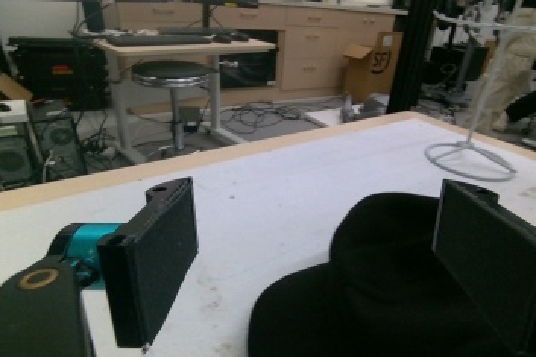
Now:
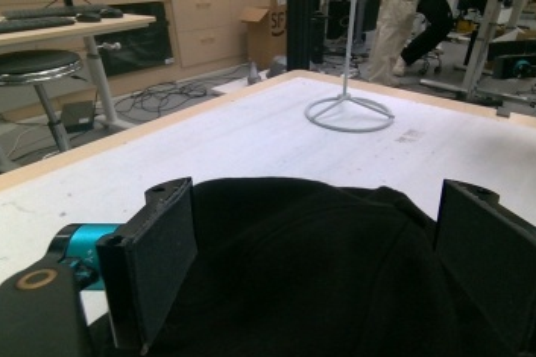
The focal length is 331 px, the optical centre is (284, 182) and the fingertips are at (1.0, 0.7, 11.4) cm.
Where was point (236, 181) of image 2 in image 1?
[409, 196]
